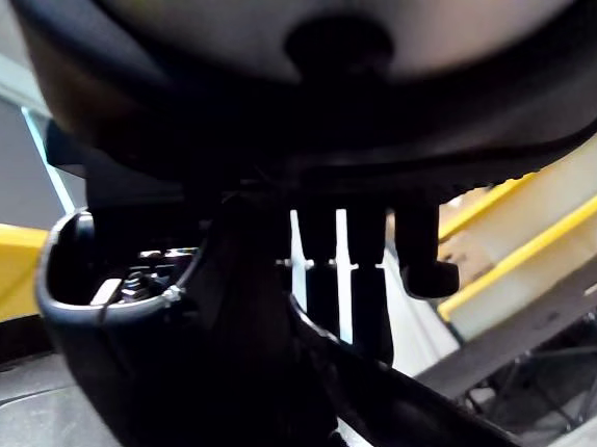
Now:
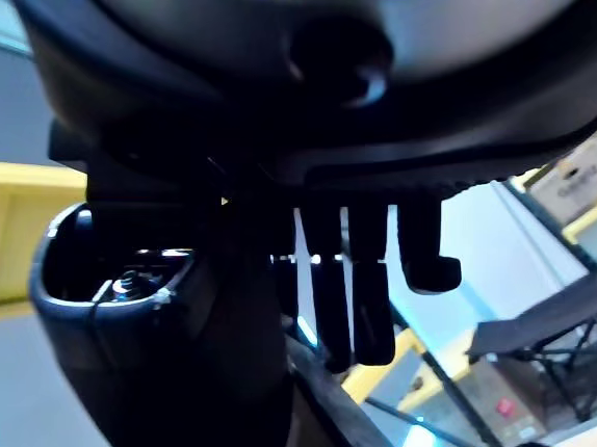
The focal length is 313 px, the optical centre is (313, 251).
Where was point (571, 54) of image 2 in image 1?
on the gripper
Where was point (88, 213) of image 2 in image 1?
on the gripper
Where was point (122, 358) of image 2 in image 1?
on the gripper
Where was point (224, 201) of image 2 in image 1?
moved
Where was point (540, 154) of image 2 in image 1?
on the gripper
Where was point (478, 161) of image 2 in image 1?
on the gripper
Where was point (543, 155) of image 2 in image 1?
on the gripper
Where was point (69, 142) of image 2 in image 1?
on the gripper
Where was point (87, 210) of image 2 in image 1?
on the gripper
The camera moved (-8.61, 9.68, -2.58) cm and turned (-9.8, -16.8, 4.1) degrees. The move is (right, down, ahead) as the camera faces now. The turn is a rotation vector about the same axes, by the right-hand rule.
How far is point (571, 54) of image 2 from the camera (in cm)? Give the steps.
In image 1: it moves with the camera, so can't triangulate
Estimated depth ≈ 4.7 cm
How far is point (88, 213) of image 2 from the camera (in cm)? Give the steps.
In image 1: it moves with the camera, so can't triangulate
Estimated depth ≈ 6.8 cm
